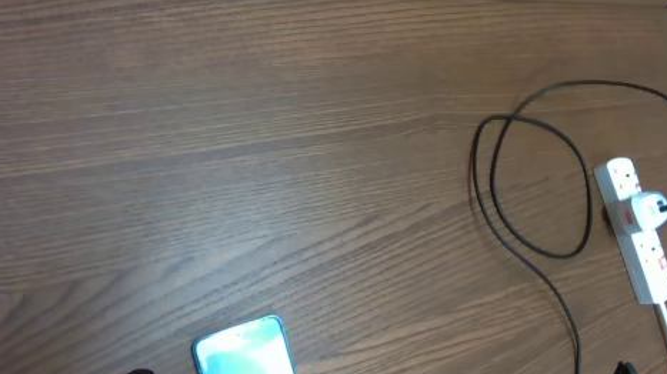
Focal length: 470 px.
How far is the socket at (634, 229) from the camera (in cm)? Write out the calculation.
True span ≈ 20.9 cm
Endpoints: (610, 160), (660, 303)
Apparent span = sqrt((660 - 610)^2 + (303 - 160)^2) = 151 px
Distance = focal length * true span / apparent span = 470 * 20.9 / 151 = 65.1 cm
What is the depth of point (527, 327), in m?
0.55
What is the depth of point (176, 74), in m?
0.42
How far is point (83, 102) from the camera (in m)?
0.39
